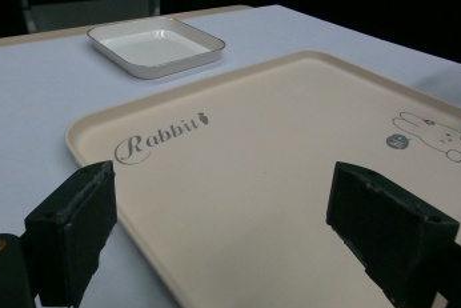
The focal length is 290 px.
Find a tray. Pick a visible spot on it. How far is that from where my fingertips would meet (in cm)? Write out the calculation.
Where the fingertips would meet: at (221, 179), depth ~ 11.4 cm
Tray: at (156, 47), depth ~ 42.6 cm
Ahead = object depth - fingertip depth = 42.6 - 11.4 = 31.2 cm
Right of the fingertips ~ -7.0 cm
Down from the fingertips ~ -17.4 cm
Distance = sqrt(ahead**2 + right**2 + down**2) = sqrt(31.2**2 + (-7.0)**2 + (-17.4)**2) = 36.4 cm
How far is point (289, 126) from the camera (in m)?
0.29
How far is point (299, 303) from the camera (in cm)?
16.2
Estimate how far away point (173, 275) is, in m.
0.17
